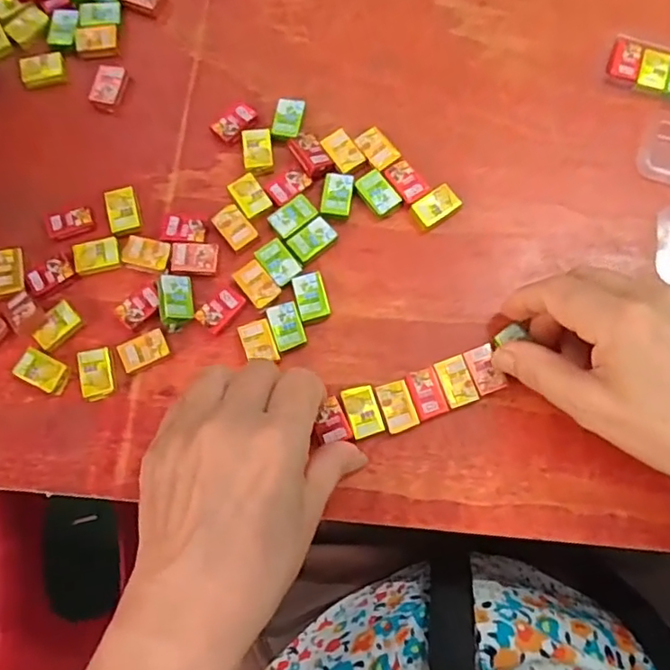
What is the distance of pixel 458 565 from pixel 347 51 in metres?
0.328

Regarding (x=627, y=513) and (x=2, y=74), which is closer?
(x=627, y=513)

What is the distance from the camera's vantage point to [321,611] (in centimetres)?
36.3

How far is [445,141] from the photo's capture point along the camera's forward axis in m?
0.347

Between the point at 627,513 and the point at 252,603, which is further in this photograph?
the point at 627,513

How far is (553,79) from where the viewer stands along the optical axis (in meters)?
0.353

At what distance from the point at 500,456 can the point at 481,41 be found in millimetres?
255

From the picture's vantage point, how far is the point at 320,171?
1.095 feet

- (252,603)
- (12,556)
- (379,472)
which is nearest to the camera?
(252,603)

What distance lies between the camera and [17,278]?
1.053ft

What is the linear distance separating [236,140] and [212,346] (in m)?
0.125

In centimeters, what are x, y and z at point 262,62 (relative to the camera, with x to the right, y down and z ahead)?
(-4.5, -17.0, 36.0)

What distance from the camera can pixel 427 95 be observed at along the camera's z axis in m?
0.356

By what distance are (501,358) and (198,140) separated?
0.720 ft

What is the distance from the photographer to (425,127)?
349 mm

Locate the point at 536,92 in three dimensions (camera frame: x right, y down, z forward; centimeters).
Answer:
(12.3, -14.8, 35.3)

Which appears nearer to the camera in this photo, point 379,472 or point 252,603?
point 252,603

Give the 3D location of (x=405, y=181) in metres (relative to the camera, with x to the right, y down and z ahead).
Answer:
(0.041, -0.089, 0.334)

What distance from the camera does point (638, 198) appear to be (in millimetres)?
333

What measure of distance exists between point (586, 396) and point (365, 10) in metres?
0.276

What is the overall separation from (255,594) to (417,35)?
334 mm

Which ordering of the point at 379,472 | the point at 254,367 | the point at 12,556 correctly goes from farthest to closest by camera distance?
the point at 12,556, the point at 379,472, the point at 254,367

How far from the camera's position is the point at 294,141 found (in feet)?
1.097
